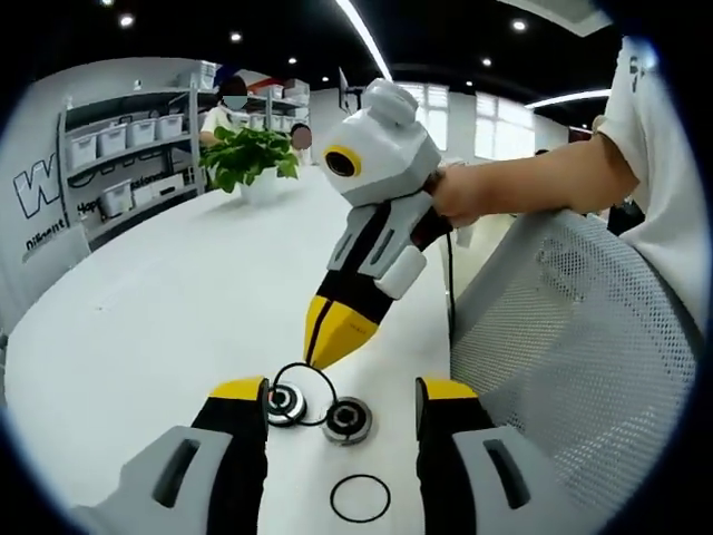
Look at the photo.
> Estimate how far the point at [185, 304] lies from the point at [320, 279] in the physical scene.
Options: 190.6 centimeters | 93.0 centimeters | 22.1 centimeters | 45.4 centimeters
22.1 centimeters
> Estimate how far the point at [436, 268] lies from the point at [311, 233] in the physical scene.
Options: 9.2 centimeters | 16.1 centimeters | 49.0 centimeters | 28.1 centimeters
28.1 centimeters
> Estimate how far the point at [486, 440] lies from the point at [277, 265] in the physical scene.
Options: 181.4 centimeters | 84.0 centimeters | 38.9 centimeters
38.9 centimeters
